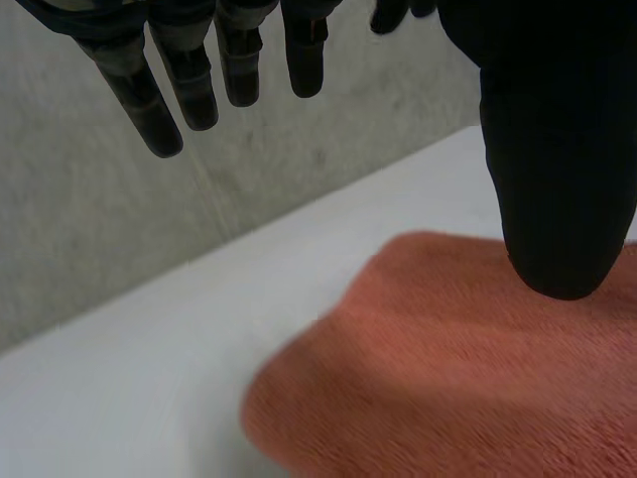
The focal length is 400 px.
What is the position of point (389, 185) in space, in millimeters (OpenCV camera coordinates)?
(120, -91, 672)

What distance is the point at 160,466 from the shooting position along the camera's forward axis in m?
0.25

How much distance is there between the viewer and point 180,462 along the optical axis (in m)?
0.25

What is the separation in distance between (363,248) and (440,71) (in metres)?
0.56

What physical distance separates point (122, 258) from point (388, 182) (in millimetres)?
448

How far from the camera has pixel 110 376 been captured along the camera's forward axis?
1.241 ft

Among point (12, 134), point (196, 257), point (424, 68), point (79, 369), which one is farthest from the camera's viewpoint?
point (424, 68)

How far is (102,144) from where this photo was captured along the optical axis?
1.859 feet

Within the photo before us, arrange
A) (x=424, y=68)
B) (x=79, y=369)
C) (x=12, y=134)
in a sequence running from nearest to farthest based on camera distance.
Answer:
1. (x=79, y=369)
2. (x=12, y=134)
3. (x=424, y=68)

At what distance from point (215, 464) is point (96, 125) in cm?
50.7

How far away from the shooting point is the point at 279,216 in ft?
2.34

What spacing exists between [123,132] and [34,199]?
150 mm

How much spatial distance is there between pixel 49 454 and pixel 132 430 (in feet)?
0.23

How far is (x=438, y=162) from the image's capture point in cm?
69.4

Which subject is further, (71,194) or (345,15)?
(345,15)

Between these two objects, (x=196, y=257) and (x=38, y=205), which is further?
(x=196, y=257)

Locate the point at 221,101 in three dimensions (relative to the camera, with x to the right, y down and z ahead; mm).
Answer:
(-155, -220, 632)

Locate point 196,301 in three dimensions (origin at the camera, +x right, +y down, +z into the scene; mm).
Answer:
(-150, 76, 482)

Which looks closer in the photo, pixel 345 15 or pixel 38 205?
pixel 38 205

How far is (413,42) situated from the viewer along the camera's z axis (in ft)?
2.59

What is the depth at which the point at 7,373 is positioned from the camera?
1.566ft

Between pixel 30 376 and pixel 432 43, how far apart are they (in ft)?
2.86

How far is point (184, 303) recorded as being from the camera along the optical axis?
48.7cm
